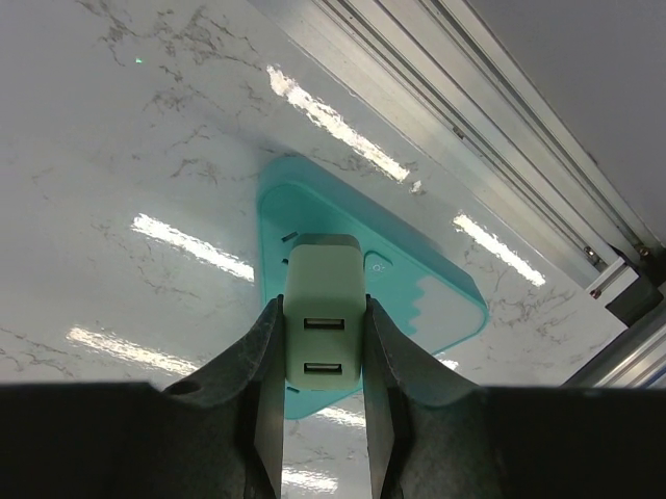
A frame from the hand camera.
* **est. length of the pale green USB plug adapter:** 2 in.
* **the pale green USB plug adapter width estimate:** 1 in.
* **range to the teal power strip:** 7 in.
